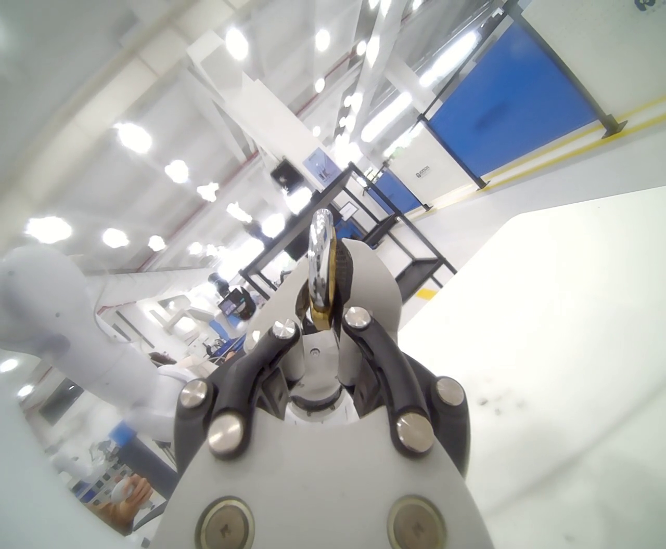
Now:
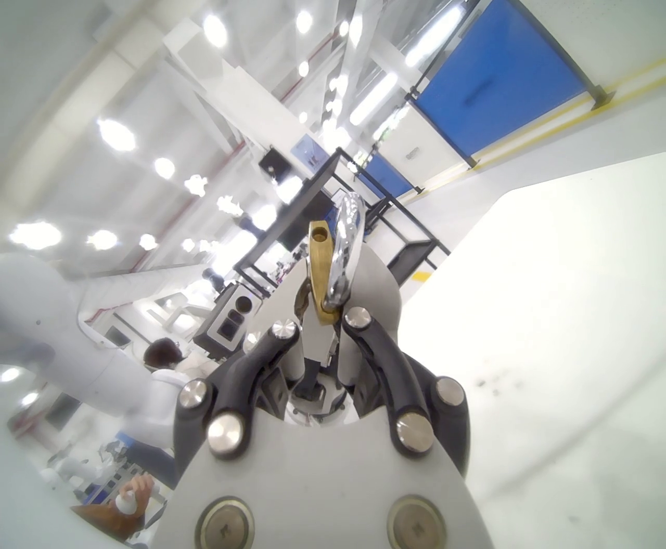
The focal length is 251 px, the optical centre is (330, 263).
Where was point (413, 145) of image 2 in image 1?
[423, 164]
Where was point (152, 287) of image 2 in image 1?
[156, 287]
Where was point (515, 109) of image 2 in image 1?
[525, 134]
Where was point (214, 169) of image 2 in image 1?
[227, 176]
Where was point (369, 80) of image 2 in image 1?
[383, 98]
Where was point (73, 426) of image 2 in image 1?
[65, 422]
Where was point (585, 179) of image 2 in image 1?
[592, 207]
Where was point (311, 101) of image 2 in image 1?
[325, 116]
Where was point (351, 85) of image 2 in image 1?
[365, 102]
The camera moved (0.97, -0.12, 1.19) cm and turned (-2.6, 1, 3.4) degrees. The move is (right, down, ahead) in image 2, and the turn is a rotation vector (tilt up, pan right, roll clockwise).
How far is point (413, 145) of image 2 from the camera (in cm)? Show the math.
Same point in image 1: (423, 164)
Lens distortion: small
Corrected for the turn = (423, 164) rotated by (2.6, -1, -3.4) degrees = (413, 146)
Parallax in y = 146 - 145 = 1 px, too small to triangulate
Depth ~ 328.1 cm
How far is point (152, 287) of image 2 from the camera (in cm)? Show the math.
Same point in image 1: (156, 287)
Lens distortion: small
Corrected for the turn = (156, 287) rotated by (2.6, -1, -3.4) degrees = (152, 286)
Parallax in y = 286 - 287 = -1 px, too small to triangulate
Depth ~ 497.3 cm
